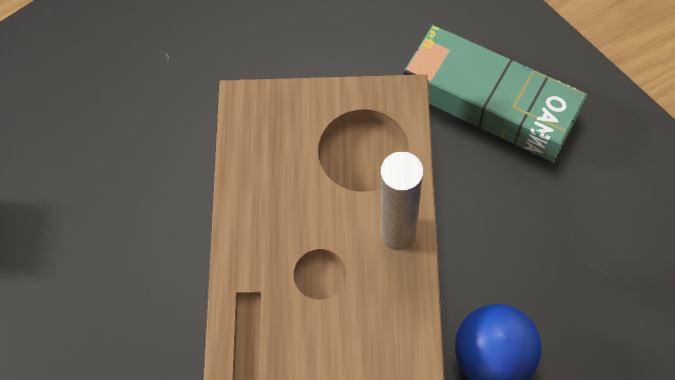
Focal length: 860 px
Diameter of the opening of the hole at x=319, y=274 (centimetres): 1.9
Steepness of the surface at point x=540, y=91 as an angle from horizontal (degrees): 0
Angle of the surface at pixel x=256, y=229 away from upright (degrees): 90
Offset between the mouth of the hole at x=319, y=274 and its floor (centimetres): 0.6
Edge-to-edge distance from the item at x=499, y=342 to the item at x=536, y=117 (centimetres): 7.3
